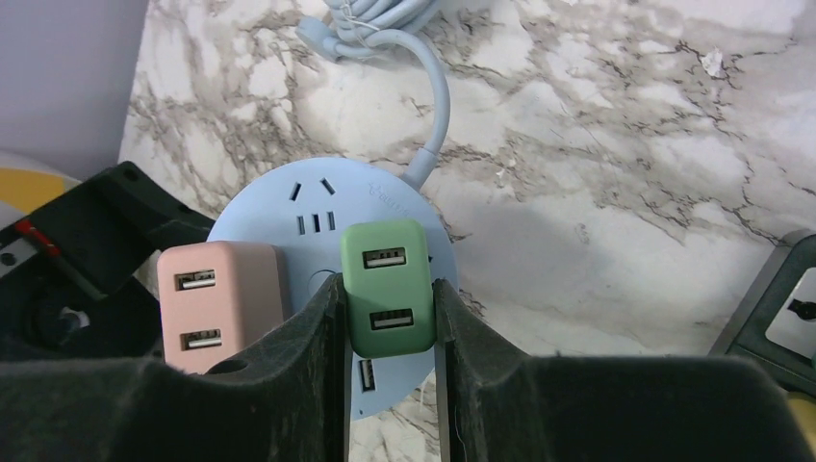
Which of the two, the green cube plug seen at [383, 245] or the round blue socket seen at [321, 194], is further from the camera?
round blue socket
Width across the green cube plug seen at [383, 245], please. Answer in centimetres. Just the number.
2.5
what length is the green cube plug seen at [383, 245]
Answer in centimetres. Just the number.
3.9
